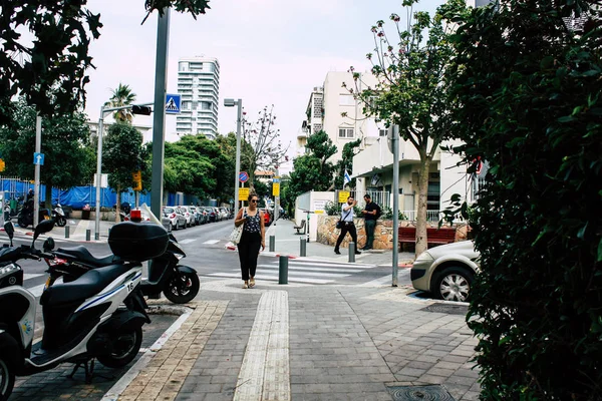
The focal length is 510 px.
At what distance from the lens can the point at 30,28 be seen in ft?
12.0

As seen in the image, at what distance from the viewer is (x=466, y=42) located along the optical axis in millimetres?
2787

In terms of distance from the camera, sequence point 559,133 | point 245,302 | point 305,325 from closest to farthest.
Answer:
point 559,133, point 305,325, point 245,302

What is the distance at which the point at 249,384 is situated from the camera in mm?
4160

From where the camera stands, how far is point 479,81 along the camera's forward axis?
8.82 ft

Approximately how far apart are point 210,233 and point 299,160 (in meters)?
13.8

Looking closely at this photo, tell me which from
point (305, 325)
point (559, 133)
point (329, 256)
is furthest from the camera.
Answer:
point (329, 256)

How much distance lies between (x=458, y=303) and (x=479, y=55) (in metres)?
5.68

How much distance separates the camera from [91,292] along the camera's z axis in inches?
169

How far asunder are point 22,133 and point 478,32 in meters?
28.1

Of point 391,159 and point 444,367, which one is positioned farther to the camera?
point 391,159

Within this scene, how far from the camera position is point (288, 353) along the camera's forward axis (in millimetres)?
5035

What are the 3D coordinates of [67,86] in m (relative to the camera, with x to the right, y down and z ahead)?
(-1.82, -0.89, 3.98)

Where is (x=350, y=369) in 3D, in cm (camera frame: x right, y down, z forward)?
(45, 152, 457)

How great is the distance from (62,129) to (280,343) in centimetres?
2568

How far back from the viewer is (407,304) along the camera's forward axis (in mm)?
7895

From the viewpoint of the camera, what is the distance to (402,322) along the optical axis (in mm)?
6531

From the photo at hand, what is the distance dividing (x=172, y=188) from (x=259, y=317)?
142 feet

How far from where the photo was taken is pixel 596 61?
1.92 m

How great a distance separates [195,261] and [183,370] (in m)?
11.3

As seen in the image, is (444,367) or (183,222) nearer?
(444,367)

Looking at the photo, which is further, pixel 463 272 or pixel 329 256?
pixel 329 256

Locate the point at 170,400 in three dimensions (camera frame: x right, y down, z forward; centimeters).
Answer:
(-99, 152, 387)
